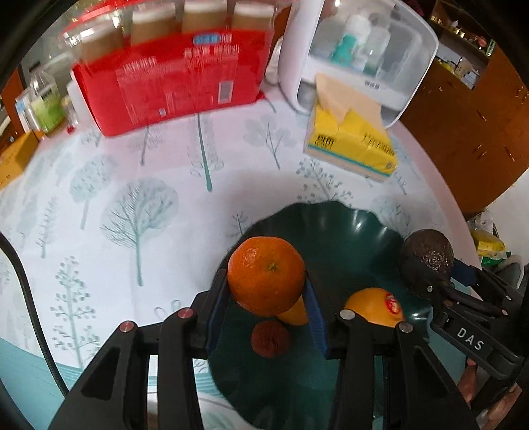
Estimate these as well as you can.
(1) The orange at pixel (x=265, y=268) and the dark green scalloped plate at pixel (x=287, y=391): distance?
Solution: roughly 129 millimetres
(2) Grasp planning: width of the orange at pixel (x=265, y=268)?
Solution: roughly 41 millimetres
